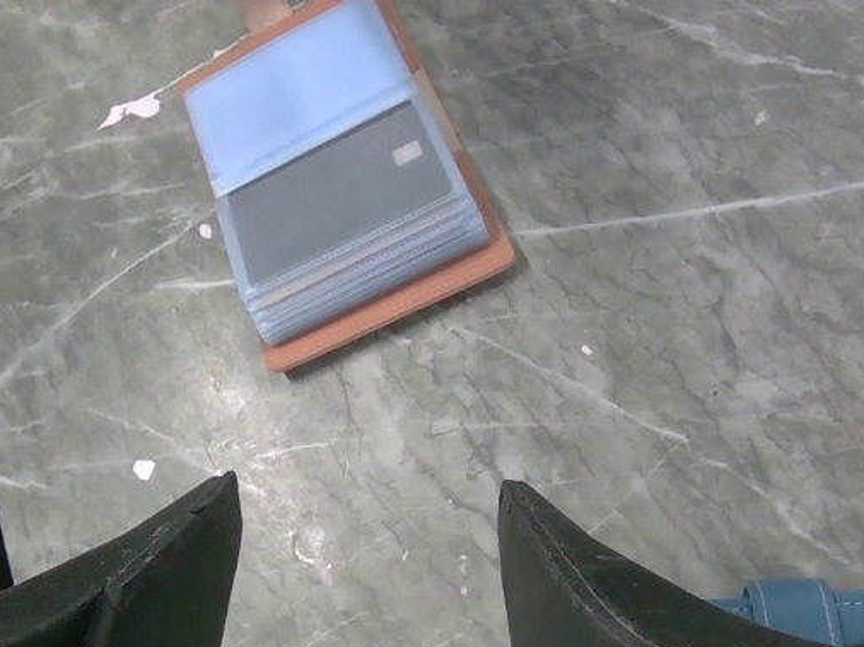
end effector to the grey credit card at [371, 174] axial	17.1 centimeters
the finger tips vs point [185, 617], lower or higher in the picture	higher
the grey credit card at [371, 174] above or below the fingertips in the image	above
